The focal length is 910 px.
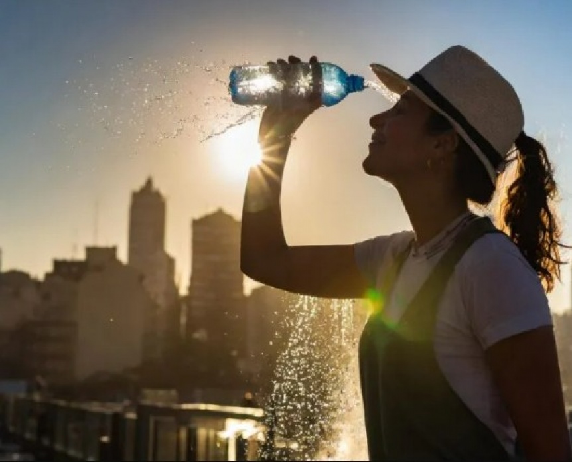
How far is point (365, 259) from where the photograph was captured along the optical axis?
2.09m

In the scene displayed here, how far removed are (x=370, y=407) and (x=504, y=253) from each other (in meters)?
0.40

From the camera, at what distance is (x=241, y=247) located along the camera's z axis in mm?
2240

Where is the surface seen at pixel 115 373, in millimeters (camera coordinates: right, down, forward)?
(-9525, 7934, 50656)

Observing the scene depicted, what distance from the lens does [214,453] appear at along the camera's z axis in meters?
5.02

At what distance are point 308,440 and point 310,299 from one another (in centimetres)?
66

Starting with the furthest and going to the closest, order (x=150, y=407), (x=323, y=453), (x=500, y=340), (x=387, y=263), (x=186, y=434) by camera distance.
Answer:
(x=150, y=407) > (x=186, y=434) > (x=323, y=453) > (x=387, y=263) > (x=500, y=340)

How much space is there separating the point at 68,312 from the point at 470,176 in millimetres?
73217

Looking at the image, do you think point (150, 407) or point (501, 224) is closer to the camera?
point (501, 224)

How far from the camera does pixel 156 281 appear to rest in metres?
36.4

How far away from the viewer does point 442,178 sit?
1.89m

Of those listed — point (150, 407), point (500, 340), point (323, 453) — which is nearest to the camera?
point (500, 340)

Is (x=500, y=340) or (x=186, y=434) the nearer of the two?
(x=500, y=340)

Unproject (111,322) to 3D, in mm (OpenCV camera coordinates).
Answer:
(-1344, 709, 7012)

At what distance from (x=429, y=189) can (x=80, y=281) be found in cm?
6192

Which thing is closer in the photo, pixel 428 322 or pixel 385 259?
pixel 428 322

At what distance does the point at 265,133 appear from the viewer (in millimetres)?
2260

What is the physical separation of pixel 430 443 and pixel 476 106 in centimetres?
69

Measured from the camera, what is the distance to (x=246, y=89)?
2.63 metres

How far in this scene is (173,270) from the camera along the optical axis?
3073cm

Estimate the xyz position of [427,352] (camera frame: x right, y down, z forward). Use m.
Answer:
(0.25, 0.22, 1.63)

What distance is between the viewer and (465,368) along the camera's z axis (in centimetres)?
162

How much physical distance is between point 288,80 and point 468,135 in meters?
0.58
